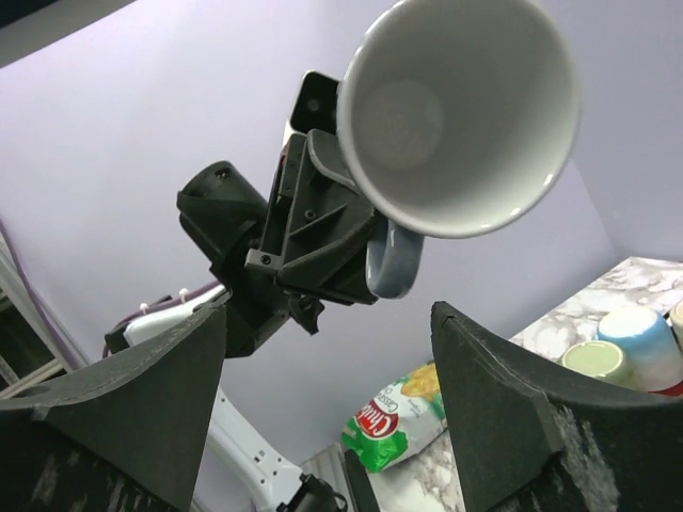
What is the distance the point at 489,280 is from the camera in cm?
88.7

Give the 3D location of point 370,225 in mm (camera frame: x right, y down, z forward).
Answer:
(11, -14, 173)

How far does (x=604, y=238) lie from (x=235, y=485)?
95.1cm

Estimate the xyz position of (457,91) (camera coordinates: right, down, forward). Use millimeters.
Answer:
(42, -63, 156)

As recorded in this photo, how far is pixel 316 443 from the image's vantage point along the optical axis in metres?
0.860

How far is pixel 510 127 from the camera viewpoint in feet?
0.469

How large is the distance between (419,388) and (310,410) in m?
0.252

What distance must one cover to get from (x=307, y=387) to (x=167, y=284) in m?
0.340

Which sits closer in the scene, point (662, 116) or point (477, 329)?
point (477, 329)

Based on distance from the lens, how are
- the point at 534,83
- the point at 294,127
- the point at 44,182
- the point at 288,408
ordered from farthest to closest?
the point at 288,408 > the point at 44,182 > the point at 294,127 > the point at 534,83

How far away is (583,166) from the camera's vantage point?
2.893 feet

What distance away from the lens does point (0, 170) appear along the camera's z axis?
70.8 cm

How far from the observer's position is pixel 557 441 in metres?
0.062

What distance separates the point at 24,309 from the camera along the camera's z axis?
2.359ft

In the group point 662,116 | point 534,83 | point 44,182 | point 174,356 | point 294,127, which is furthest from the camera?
point 44,182

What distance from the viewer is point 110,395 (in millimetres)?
75

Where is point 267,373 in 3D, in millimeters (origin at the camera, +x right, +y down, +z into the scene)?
(-153, 229, 829)

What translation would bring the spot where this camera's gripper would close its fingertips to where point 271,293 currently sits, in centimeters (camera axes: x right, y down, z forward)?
(-5.0, 0.8, 17.4)

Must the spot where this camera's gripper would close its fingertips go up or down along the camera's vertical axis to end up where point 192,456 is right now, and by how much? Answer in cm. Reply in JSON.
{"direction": "down", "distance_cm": 3.4}

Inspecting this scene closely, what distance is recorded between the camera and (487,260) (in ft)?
2.895

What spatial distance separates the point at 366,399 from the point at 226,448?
0.383 m

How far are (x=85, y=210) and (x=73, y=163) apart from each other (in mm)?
83

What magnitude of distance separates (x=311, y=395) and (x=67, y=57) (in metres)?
0.756

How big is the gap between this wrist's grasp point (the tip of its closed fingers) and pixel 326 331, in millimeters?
702

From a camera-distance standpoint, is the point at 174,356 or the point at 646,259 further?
the point at 646,259

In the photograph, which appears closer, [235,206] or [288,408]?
[235,206]

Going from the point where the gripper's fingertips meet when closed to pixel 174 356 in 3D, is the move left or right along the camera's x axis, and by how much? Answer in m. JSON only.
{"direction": "left", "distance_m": 0.035}
